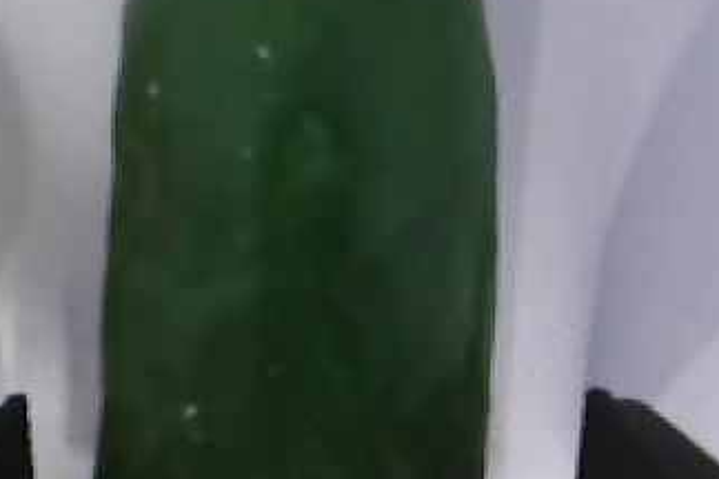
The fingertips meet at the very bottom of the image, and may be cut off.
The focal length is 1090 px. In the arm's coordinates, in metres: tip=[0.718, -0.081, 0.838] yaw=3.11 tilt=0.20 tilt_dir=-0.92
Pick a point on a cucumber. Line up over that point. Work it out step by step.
Cucumber: pixel (294, 313)
Going straight down, the gripper lands at: (299, 477)
Offset right in the image ≈ 0.001 m
Offset up in the image ≈ 0.024 m
Image right, in the arm's axes = (cos(yaw), sin(yaw)) = (cos(3.11), sin(3.11)) = (-1.000, 0.032)
Image up, in the arm's axes = (-sin(yaw), cos(yaw)) = (-0.032, -1.000)
Move = offset right × image right + offset up × image up = 0.001 × (-1.000, 0.032) + 0.024 × (-0.032, -1.000) = (-0.002, -0.024) m
New position = tip + move = (0.718, -0.081) + (-0.002, -0.024) = (0.716, -0.105) m
Distance to move = √((-0.002)² + (-0.024)²) = 0.024 m
Lined up before the move (within 0.02 m)? 0.024 ≥ 0.02, so no
